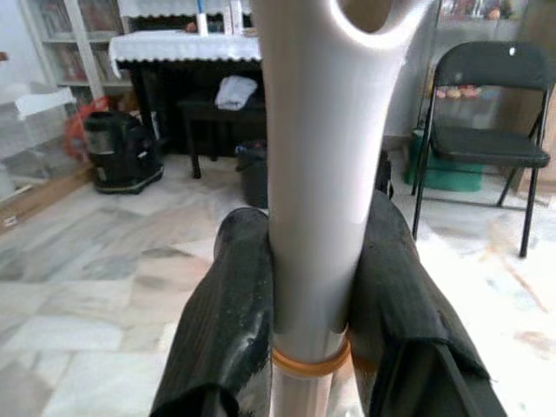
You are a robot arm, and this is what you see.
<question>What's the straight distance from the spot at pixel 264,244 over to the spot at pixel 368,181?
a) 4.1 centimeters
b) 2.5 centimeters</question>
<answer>b</answer>
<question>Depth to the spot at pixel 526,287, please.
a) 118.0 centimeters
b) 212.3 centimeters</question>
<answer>a</answer>
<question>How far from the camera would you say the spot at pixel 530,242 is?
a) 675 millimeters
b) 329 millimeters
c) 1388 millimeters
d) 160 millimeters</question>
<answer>c</answer>
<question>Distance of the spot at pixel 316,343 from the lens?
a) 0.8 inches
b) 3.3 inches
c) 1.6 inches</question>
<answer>b</answer>
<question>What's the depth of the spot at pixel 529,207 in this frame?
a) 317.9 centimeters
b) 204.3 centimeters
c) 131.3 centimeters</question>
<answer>c</answer>
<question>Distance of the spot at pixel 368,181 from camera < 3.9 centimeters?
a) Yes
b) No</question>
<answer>b</answer>
